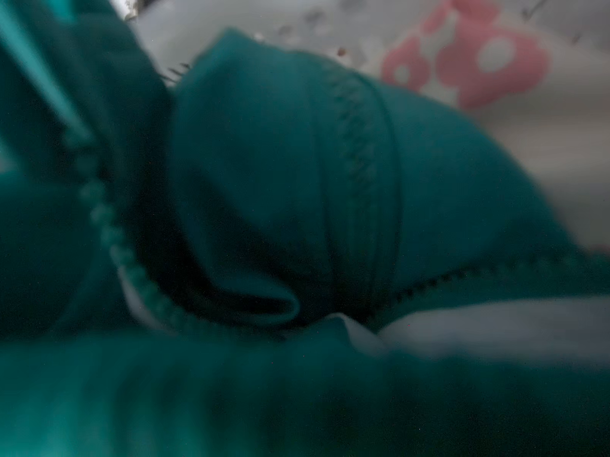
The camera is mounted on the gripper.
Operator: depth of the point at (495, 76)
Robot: 7.6 centimetres
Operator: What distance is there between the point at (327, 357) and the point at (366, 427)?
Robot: 1.2 centimetres
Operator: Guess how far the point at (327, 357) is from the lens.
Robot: 5.6 centimetres
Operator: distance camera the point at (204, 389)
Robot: 5.0 centimetres
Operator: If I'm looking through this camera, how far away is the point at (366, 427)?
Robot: 4.9 centimetres
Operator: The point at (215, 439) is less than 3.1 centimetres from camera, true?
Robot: No
